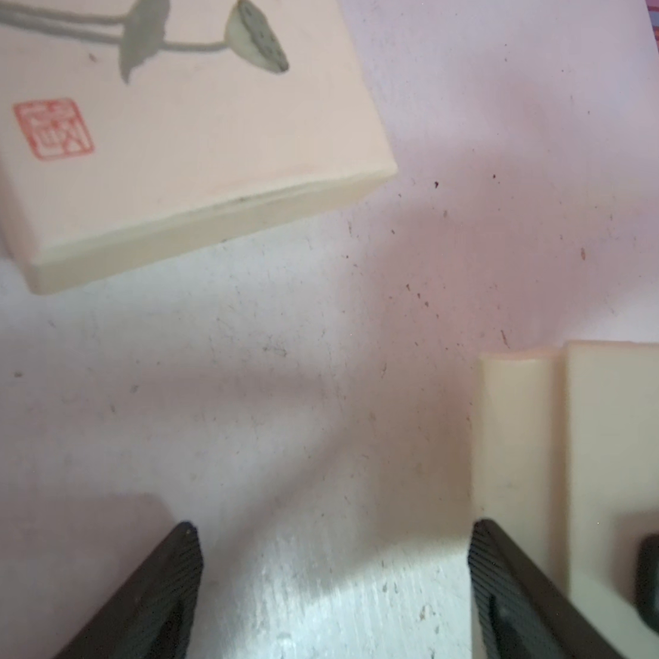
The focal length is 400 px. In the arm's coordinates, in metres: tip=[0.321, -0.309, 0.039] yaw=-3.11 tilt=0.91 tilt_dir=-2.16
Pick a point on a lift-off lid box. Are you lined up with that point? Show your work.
Lift-off lid box: at (597, 439)
Going straight down, the gripper lands at: (283, 525)
Offset right in the image ≈ 0.036 m
Offset up in the image ≈ 0.023 m
Image right, in the arm's axes = (cos(yaw), sin(yaw)) = (cos(-3.11), sin(-3.11)) = (-1.000, -0.032)
Image up, in the arm's axes = (-sin(yaw), cos(yaw)) = (0.032, -1.000)
Move = offset right × image right + offset up × image up = 0.036 × (-1.000, -0.032) + 0.023 × (0.032, -1.000) = (-0.035, -0.024) m
New position = tip + move = (0.321, -0.309) + (-0.035, -0.024) = (0.286, -0.333) m
Length of the move = √((-0.035)² + (-0.024)²) = 0.042 m
Lined up (within 0.02 m)? 0.042 ≥ 0.02, so no
